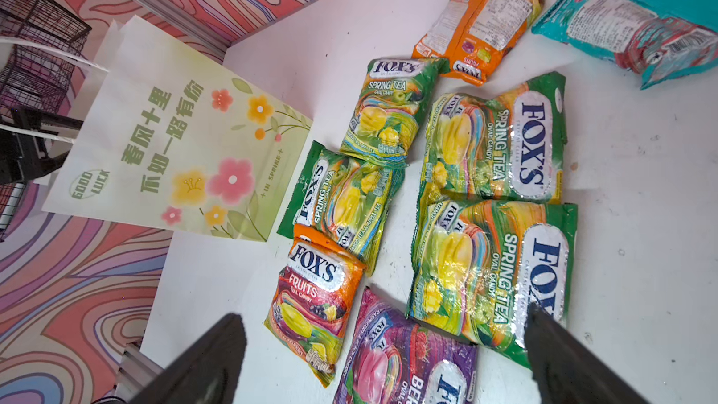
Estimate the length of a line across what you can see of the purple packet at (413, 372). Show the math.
Actual span ~ 13.3 cm
Endpoints: (348, 354), (473, 390)
Span in pixels = sqrt((473 - 348)**2 + (390 - 354)**2) = 130 px
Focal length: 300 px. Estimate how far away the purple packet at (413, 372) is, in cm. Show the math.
Distance = focal length * actual span / span in pixels = 300 * 13.3 / 130 = 30.7 cm
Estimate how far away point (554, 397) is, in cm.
8.0
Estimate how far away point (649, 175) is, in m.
0.254
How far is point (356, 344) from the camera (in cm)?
33.1
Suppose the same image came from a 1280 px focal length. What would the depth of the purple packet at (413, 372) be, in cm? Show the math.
Distance = focal length * actual span / span in pixels = 1280 * 13.3 / 130 = 131.0 cm
